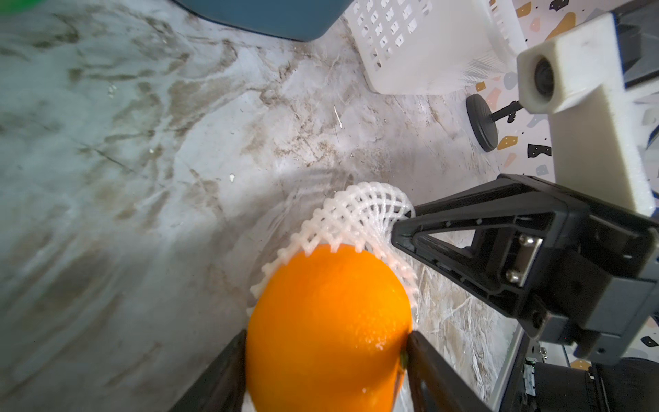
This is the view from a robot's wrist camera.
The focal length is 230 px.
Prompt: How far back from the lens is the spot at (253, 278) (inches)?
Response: Approximately 4.7 in.

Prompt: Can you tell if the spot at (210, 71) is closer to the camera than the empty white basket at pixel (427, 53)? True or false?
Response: True.

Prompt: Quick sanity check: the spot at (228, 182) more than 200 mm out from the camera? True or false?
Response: False.

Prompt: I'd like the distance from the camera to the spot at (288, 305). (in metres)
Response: Approximately 0.080 m.

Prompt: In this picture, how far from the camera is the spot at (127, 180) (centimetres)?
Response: Approximately 9.6 cm.

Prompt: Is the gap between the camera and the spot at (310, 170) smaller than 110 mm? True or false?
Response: False.

